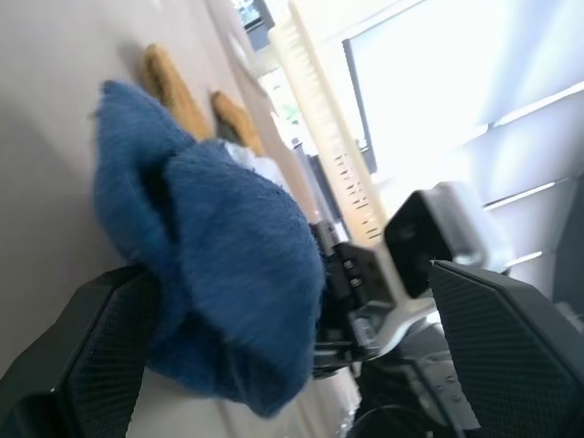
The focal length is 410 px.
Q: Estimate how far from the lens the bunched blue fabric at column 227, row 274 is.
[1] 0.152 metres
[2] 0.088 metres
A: 2
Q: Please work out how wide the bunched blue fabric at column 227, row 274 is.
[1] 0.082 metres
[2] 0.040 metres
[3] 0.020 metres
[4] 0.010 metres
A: 2
